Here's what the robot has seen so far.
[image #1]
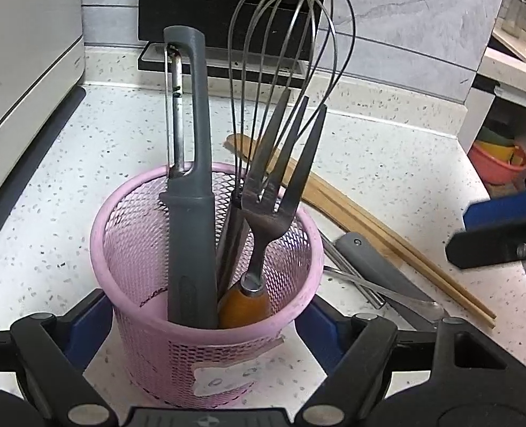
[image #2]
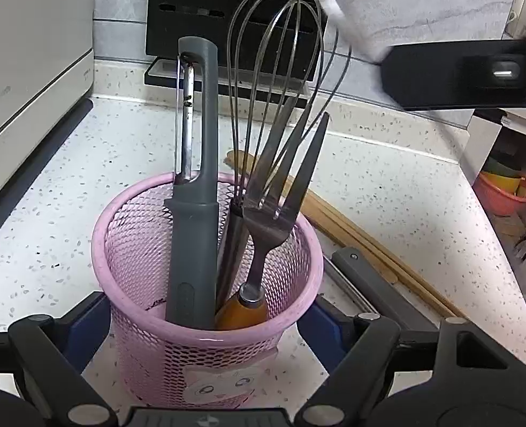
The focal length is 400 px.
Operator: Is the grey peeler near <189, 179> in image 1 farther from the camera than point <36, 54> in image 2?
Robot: No.
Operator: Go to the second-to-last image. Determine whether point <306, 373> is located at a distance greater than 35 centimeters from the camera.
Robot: No.
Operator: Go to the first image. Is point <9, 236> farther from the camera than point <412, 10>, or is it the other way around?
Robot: Point <412, 10>.
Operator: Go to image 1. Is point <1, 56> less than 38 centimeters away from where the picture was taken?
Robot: Yes.
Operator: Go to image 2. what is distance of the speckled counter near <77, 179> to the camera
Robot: Roughly 30.7 centimeters.
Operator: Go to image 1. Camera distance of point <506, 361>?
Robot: Roughly 7.3 centimeters.
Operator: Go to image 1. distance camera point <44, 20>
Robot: Roughly 25.9 centimeters.
